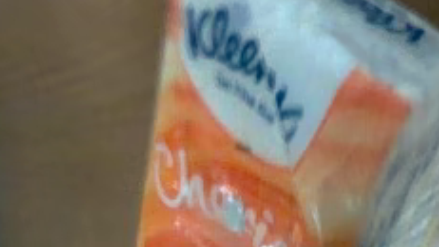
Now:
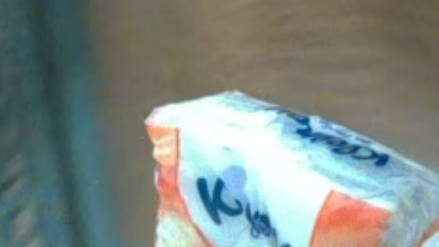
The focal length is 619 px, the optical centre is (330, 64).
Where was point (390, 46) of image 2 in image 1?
hidden
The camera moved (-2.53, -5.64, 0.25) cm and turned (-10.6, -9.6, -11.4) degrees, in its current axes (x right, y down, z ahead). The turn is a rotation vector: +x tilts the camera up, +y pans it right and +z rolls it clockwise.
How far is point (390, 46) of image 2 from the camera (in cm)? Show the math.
Same point in image 1: hidden, so can't triangulate
Depth ≈ 20.5 cm
